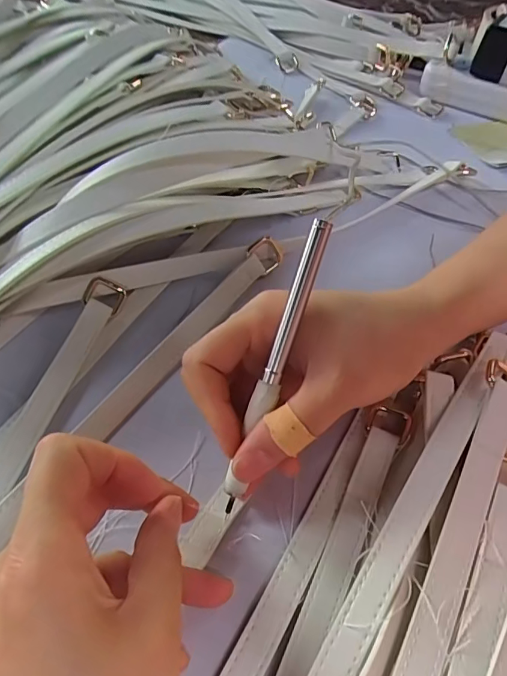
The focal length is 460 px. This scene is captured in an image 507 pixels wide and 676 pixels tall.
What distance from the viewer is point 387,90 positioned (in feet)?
1.561

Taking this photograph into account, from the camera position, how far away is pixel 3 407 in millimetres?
252

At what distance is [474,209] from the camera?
1.206ft

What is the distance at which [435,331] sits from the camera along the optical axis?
21.8cm

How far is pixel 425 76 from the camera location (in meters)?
0.472

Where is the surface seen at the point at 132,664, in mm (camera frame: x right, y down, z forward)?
(-35, 94, 133)

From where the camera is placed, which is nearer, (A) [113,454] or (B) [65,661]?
(B) [65,661]

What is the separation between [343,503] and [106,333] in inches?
6.54

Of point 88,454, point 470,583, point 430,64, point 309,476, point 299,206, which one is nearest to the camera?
point 88,454

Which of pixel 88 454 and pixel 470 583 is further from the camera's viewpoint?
pixel 470 583

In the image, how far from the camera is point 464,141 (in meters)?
0.425

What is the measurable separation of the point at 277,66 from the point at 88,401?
44.6 cm

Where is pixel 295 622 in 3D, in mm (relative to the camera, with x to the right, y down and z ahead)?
(18, 119, 194)

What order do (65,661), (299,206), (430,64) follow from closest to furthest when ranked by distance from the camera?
(65,661), (299,206), (430,64)

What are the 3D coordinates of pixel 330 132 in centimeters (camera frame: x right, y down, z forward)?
(6.9, -18.5, 41.9)

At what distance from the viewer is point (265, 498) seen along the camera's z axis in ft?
0.747

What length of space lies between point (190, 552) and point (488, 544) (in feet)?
0.417

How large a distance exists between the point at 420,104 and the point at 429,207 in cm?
16.5

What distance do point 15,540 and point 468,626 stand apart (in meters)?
0.164

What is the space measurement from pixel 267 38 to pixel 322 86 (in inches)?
4.93

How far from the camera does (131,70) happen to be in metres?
0.379

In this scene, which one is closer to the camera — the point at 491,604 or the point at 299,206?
the point at 491,604

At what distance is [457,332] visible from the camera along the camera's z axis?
0.231 metres
